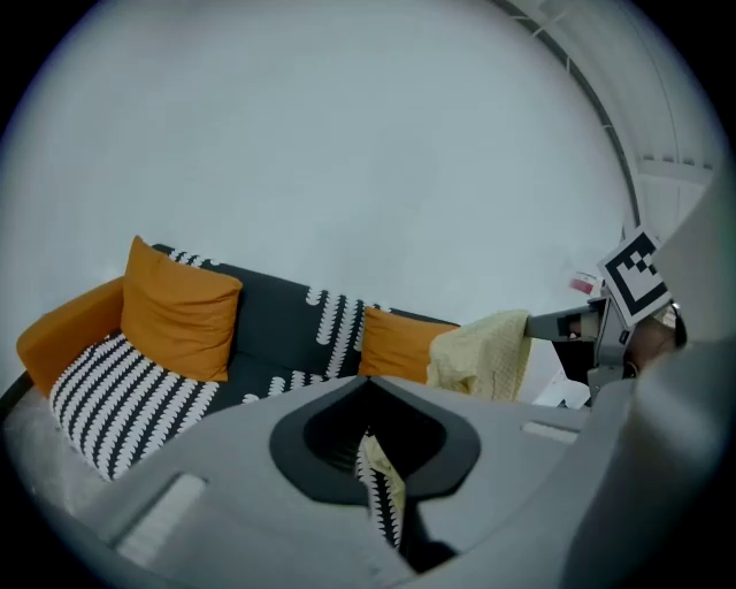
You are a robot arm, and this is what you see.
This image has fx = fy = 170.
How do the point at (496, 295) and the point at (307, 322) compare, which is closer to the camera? point at (307, 322)
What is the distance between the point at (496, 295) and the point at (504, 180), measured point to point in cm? 51.8
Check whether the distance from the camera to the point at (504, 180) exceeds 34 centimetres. Yes
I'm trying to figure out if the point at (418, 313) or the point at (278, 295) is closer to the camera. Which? point at (278, 295)
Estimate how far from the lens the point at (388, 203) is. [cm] 53.8
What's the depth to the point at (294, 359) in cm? 58.9
